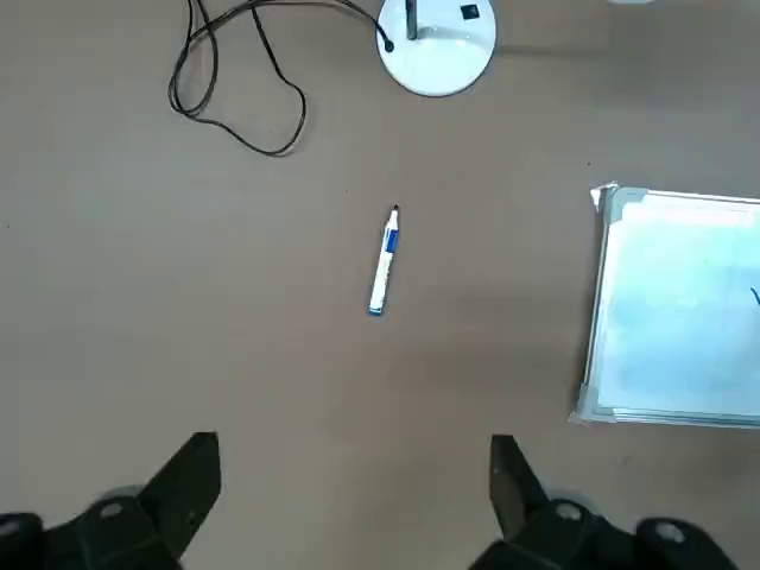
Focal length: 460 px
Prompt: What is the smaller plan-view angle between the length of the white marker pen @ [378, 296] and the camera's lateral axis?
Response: About 78°.

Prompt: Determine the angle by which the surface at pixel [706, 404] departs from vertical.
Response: About 89°.

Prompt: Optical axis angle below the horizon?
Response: About 85°.

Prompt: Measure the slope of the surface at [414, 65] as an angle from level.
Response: About 7°.

